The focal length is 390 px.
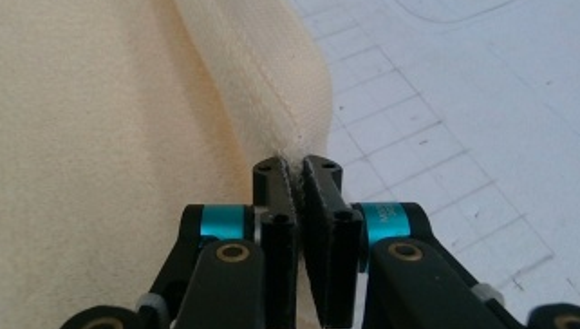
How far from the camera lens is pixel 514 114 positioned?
0.720 ft

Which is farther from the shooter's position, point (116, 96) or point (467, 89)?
point (467, 89)

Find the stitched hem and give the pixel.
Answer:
[268,76]

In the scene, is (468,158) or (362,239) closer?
(362,239)

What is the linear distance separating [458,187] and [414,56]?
0.269ft

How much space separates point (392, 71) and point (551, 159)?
0.090m

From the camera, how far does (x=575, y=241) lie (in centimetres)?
18.7

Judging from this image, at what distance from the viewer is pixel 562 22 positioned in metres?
0.255

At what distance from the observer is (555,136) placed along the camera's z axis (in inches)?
8.46

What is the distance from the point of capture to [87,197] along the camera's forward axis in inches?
6.37

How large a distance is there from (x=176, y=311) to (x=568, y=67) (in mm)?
257

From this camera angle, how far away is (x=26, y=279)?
0.449 feet

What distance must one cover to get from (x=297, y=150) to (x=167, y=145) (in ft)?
0.233

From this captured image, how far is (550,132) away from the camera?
215 mm

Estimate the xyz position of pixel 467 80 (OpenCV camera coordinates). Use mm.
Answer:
(97, -46, 228)

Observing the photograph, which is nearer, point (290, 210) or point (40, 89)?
point (290, 210)

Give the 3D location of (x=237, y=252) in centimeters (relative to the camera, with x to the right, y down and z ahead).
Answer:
(-1.0, 1.7, 7.3)

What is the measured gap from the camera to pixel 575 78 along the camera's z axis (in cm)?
23.4
